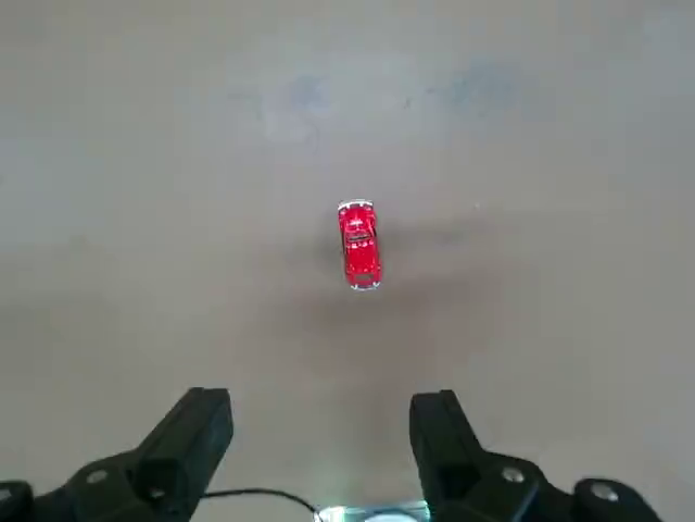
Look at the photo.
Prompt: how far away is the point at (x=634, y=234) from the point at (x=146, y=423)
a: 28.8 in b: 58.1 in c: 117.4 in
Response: a: 28.8 in

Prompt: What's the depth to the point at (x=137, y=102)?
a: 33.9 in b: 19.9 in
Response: b: 19.9 in

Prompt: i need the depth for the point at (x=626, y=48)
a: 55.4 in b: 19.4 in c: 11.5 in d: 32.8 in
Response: b: 19.4 in

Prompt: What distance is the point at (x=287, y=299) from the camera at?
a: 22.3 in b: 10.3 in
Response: a: 22.3 in

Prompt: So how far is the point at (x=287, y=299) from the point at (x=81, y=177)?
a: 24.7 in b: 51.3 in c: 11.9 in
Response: c: 11.9 in

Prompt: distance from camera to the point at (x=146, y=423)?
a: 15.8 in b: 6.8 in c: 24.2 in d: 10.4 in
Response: c: 24.2 in

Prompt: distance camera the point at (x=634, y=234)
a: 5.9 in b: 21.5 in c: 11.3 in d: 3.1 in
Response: b: 21.5 in

